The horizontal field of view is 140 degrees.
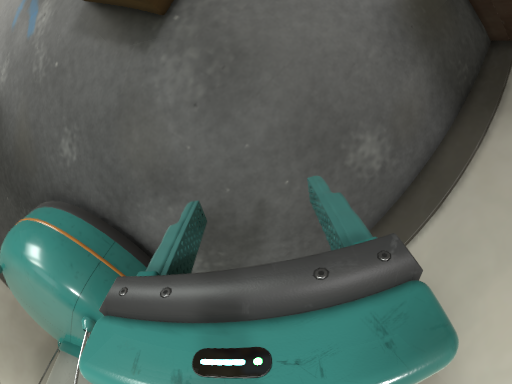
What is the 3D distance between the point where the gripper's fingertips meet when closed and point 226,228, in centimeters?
23.6

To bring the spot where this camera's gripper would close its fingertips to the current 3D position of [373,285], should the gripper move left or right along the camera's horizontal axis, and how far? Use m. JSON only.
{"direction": "right", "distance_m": 0.033}

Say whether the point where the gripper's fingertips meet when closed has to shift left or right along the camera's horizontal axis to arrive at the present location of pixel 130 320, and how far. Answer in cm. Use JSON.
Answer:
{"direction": "left", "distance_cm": 4.0}

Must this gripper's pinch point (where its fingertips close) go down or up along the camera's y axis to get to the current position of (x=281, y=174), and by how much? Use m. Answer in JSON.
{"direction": "up", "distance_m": 0.034}

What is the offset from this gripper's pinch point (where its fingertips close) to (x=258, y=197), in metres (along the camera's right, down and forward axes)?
(0.005, 0.003, 0.198)

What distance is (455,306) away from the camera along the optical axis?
0.537 feet

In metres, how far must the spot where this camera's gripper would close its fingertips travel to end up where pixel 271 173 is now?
0.19

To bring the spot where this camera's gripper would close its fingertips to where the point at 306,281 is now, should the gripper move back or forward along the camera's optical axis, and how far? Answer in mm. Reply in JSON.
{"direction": "back", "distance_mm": 98}

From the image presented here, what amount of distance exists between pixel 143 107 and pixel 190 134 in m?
0.09

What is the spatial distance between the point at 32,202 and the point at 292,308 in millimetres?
684

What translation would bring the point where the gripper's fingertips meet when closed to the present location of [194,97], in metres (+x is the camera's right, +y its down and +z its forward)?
(-0.090, -0.145, 0.126)

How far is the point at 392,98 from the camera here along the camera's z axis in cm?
28.1

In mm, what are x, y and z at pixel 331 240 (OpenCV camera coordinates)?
(38, 25, 100)

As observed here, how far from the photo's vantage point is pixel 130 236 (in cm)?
38.0

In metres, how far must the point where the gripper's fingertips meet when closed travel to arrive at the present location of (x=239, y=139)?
0.18

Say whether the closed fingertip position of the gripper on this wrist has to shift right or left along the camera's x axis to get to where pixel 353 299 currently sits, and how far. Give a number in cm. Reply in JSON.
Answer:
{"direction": "right", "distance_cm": 2.7}

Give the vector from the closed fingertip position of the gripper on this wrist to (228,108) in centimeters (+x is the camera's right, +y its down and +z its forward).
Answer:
(-3.9, -12.8, 13.5)

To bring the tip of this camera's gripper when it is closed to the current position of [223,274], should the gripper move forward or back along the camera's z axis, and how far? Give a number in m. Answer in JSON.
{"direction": "back", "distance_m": 0.088}

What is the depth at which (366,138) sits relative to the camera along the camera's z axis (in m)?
0.31

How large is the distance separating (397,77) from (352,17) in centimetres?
12.6
